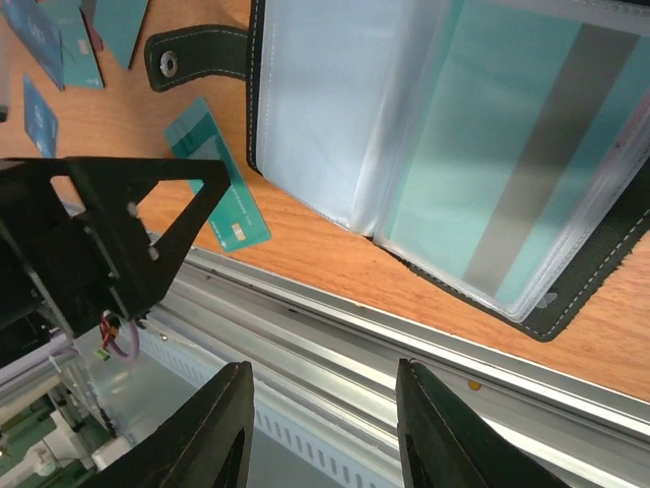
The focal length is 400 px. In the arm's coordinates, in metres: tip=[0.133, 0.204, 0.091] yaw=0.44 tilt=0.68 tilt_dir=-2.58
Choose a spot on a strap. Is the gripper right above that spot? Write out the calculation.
Strap: pixel (190, 53)
Going straight down, the gripper lands at: (450, 255)
Offset right in the image ≈ -0.116 m
Offset up in the image ≈ 0.061 m
Image right, in the arm's axes = (cos(yaw), sin(yaw)) = (cos(0.44), sin(0.44)) = (0.905, 0.426)
Image up, in the arm's axes = (-sin(yaw), cos(yaw)) = (-0.426, 0.905)
Move = offset right × image right + offset up × image up = -0.116 × (0.905, 0.426) + 0.061 × (-0.426, 0.905) = (-0.131, 0.006) m
Goal = tip + move = (0.133, 0.204) + (-0.131, 0.006) = (0.002, 0.210) m
Distance to move = √((-0.131)² + 0.006²) = 0.131 m
Lined up (within 0.02 m)? 0.131 ≥ 0.02, so no
